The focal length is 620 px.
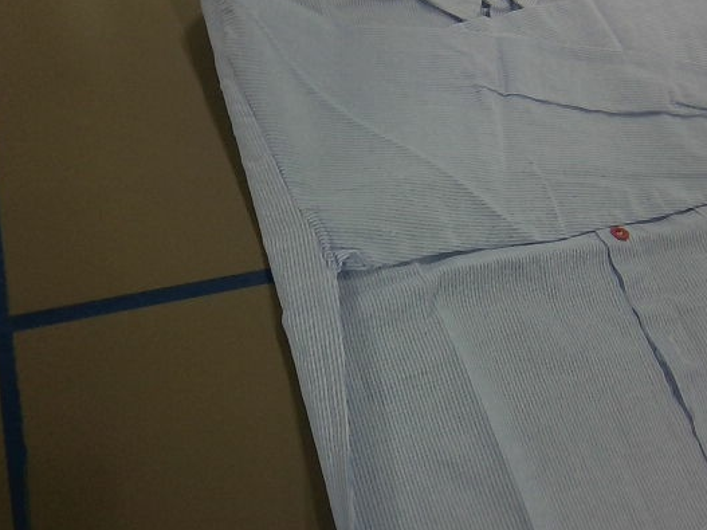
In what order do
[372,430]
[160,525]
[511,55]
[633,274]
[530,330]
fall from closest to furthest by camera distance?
[160,525], [372,430], [530,330], [633,274], [511,55]

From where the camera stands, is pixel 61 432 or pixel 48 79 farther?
pixel 48 79

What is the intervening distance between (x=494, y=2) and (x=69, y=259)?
391 mm

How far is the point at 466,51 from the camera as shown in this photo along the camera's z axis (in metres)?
0.496

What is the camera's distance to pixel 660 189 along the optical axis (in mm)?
454

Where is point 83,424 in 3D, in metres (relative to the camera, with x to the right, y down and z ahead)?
(-0.142, 0.084, 0.321)

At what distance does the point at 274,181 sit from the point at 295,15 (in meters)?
0.156

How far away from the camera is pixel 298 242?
0.376 metres

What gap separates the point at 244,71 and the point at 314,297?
0.590ft

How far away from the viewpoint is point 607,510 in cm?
35.8

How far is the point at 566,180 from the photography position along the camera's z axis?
1.435 ft

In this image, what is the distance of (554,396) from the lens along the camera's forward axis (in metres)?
0.379

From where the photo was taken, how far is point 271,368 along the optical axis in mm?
355

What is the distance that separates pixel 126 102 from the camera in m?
0.415

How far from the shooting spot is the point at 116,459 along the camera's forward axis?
0.317 m

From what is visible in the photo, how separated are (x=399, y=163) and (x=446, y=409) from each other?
168 millimetres

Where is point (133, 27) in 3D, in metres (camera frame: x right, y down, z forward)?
(-0.156, -0.168, 0.443)

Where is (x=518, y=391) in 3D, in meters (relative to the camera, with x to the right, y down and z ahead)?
(0.098, 0.075, 0.374)

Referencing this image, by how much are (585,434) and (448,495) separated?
9.6 cm

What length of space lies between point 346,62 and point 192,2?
0.402 feet

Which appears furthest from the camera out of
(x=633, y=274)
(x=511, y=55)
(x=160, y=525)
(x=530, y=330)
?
(x=511, y=55)

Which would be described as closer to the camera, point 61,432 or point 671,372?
point 61,432

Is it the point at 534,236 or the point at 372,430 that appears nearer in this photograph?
the point at 372,430
